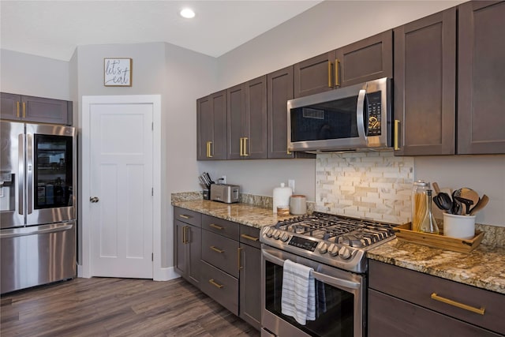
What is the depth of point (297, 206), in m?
2.51
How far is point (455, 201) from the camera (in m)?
1.60
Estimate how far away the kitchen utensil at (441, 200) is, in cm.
162.2
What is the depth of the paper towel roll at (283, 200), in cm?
259.4
